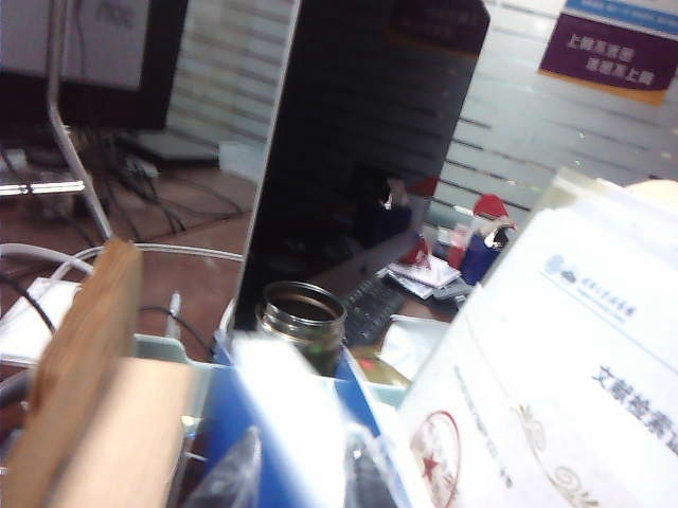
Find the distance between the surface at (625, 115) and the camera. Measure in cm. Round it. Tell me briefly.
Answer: About 118 cm from the camera.
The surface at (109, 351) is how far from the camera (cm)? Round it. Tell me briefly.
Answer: Close to 16 cm.
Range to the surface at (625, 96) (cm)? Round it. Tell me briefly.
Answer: Approximately 117 cm.
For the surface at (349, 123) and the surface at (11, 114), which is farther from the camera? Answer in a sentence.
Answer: The surface at (11, 114) is the more distant one.
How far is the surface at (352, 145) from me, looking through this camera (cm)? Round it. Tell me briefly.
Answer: Looks like 50 cm.
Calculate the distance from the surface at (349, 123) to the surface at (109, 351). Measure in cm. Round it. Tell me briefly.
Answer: Approximately 35 cm.
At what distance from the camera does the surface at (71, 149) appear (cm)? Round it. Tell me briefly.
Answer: Roughly 77 cm.
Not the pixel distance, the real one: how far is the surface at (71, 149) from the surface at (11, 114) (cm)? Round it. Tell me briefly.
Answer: 9 cm or so.
